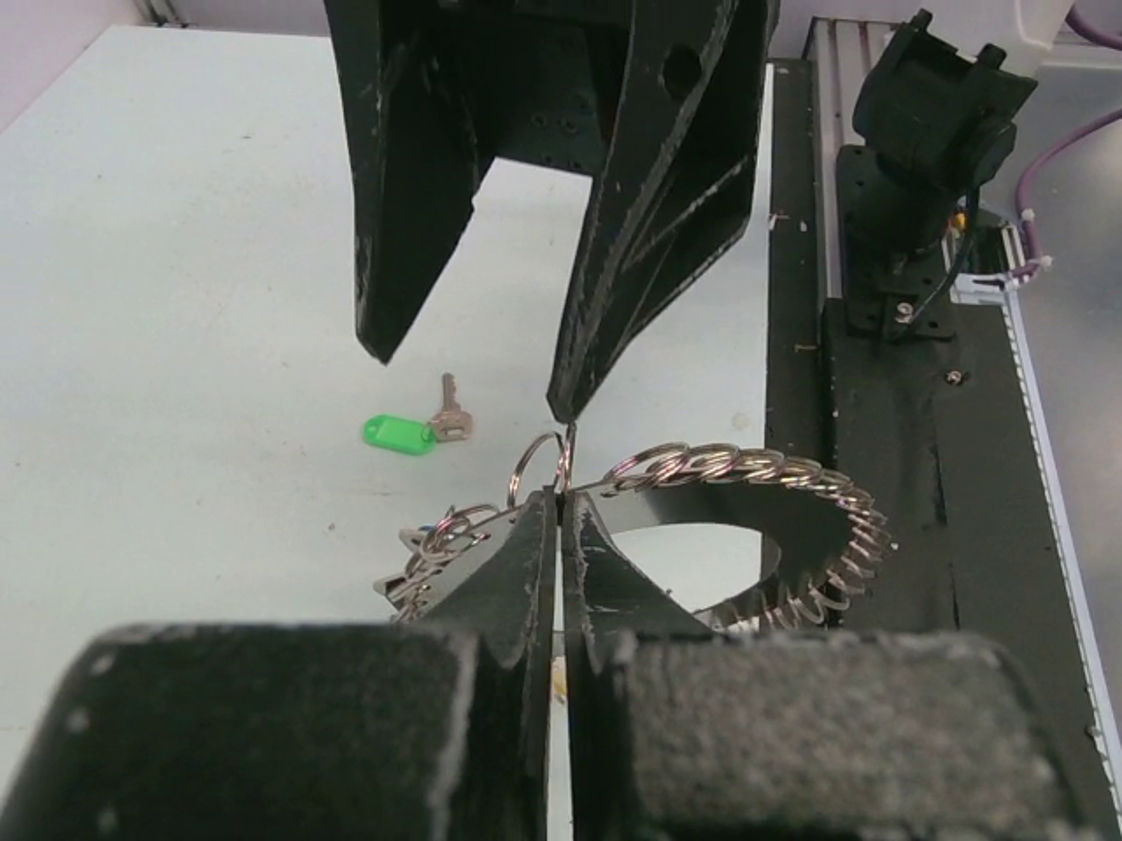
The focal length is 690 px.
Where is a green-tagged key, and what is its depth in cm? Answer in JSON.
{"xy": [391, 433], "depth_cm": 43.1}
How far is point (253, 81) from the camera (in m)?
0.660
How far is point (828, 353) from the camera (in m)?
0.458
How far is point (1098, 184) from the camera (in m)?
0.535
